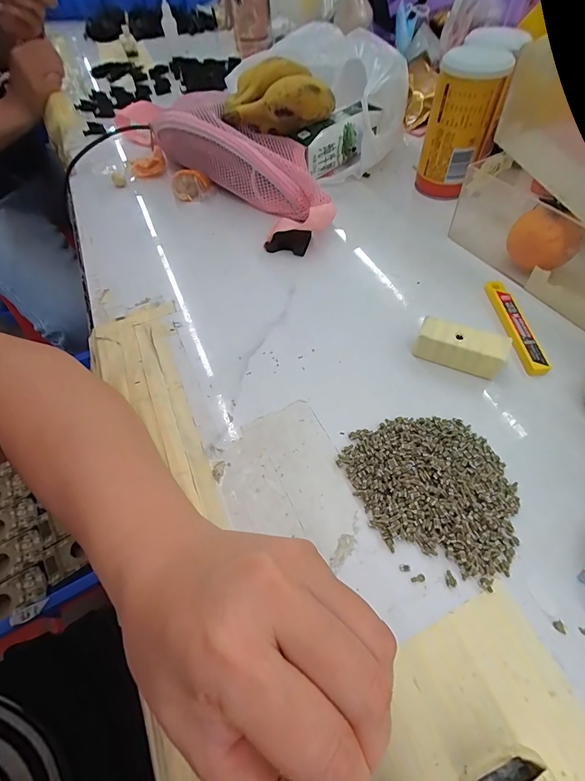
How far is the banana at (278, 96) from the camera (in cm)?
41.7
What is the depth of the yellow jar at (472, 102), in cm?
39.5
